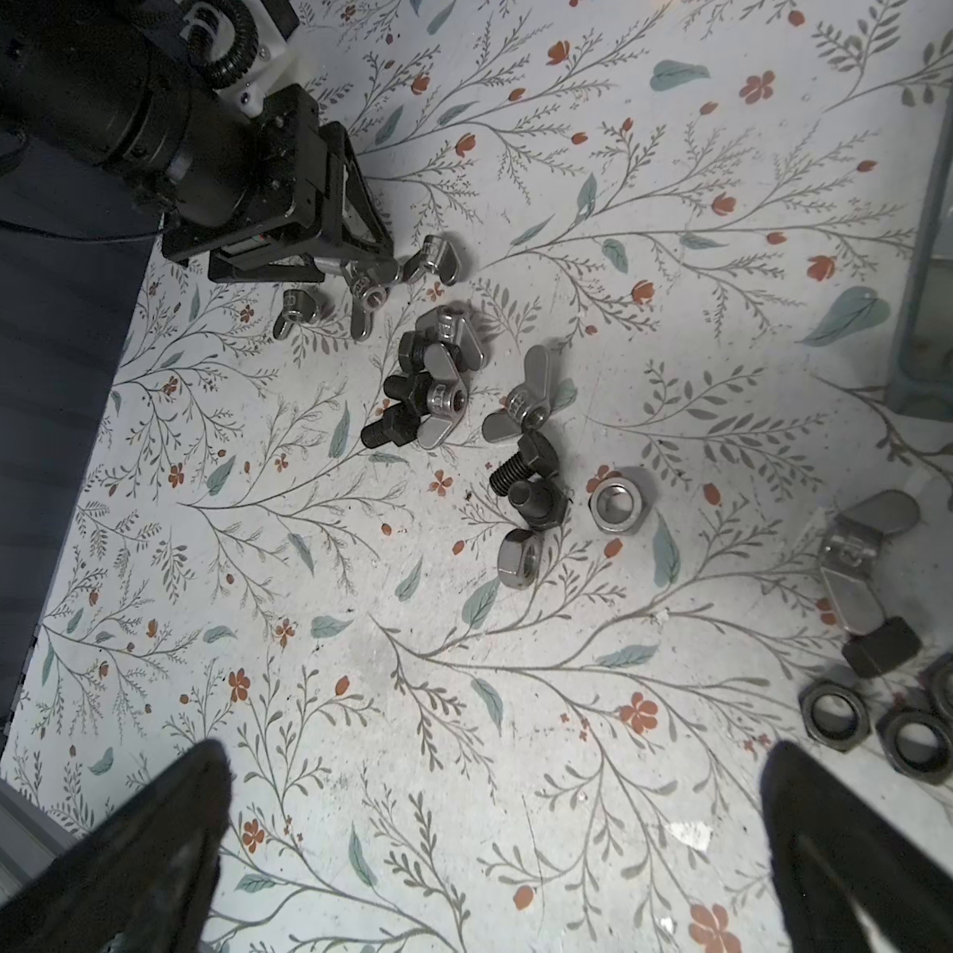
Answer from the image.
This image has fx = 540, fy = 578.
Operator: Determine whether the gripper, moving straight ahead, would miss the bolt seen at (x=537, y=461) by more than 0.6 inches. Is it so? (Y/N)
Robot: Y.
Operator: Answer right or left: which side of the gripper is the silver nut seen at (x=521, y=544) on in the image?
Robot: right
